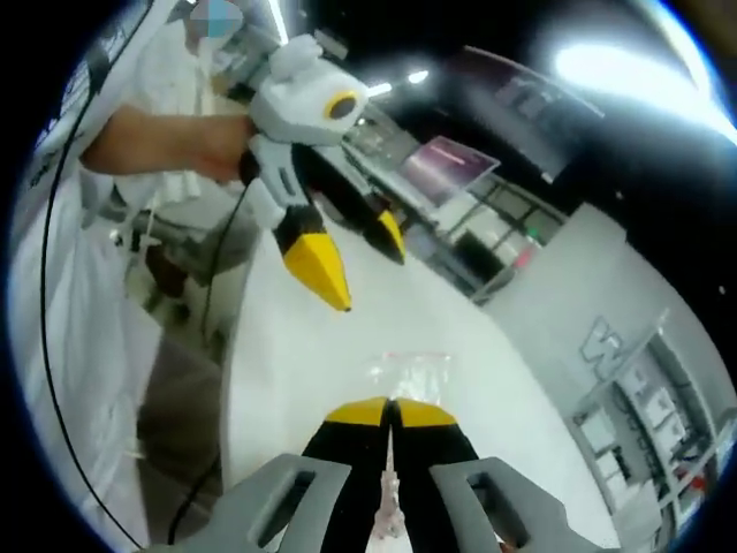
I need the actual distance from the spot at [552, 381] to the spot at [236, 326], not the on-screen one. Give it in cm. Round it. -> 281 cm
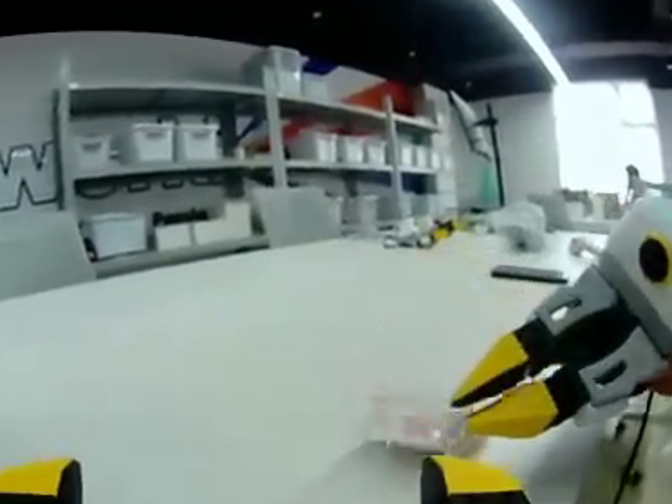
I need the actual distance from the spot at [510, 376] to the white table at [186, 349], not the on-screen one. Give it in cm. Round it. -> 36 cm
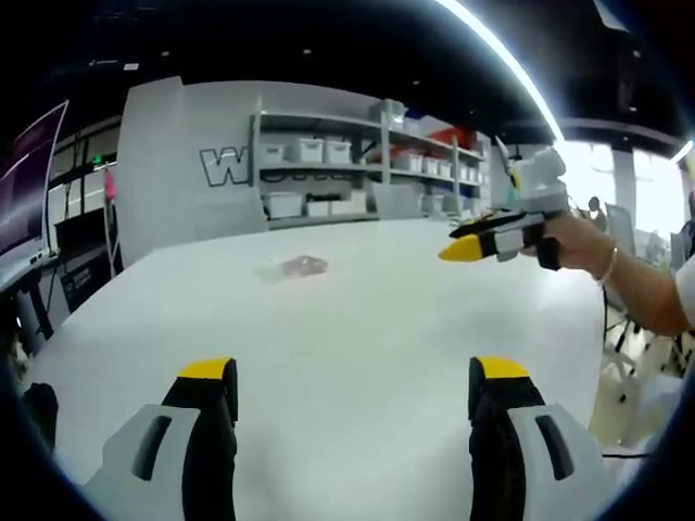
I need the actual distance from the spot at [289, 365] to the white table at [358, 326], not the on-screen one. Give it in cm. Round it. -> 10 cm
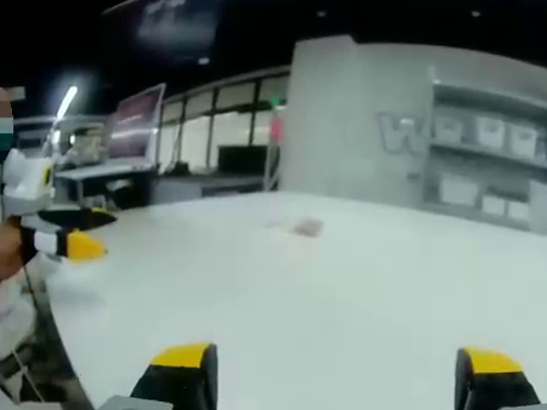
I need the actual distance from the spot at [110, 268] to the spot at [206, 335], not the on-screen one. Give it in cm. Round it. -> 22 cm
